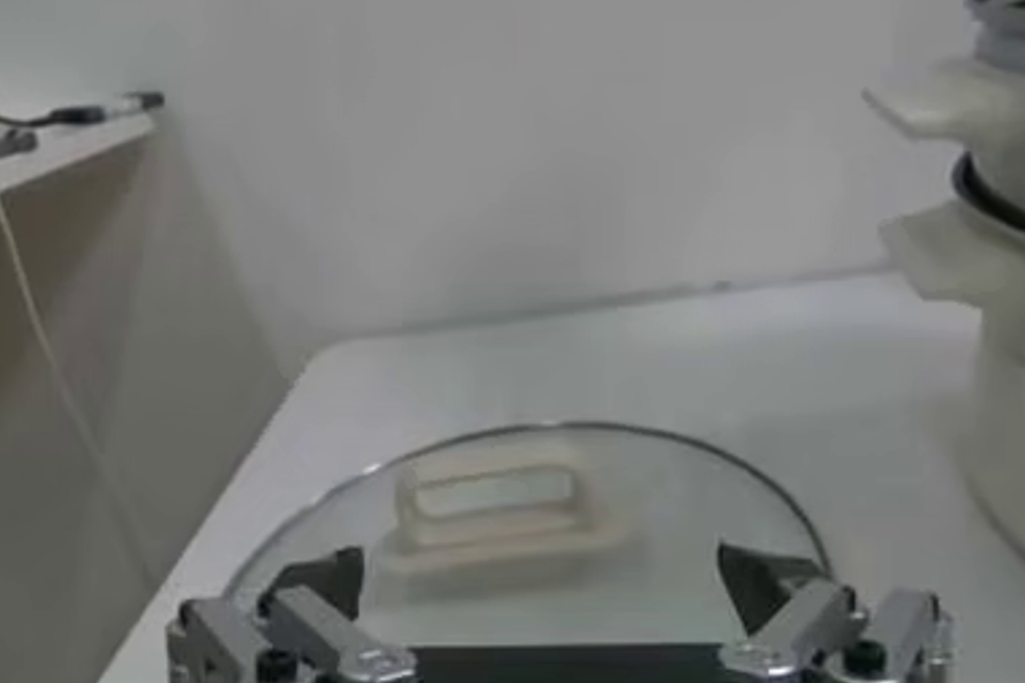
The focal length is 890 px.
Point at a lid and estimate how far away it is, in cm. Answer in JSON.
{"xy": [538, 533], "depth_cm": 39.2}
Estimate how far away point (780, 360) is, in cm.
57.4
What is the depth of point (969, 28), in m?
0.609
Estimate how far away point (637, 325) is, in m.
0.670
